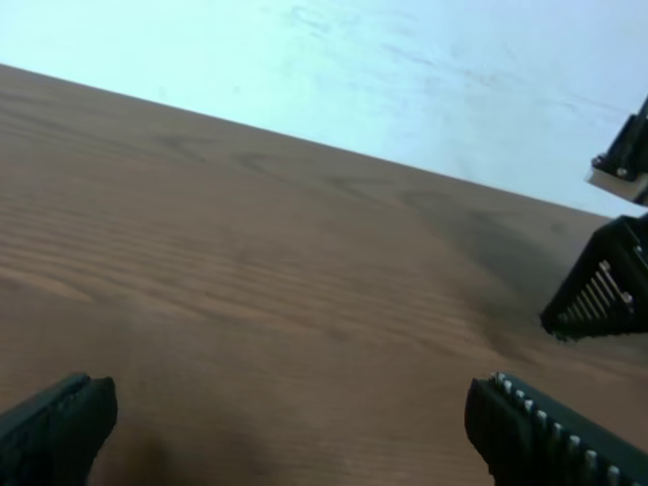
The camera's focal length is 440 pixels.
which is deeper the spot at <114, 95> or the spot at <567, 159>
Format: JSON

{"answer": "spot at <567, 159>"}

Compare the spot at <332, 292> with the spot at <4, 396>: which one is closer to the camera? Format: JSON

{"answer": "spot at <4, 396>"}

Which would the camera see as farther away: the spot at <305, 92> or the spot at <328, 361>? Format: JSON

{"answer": "spot at <305, 92>"}

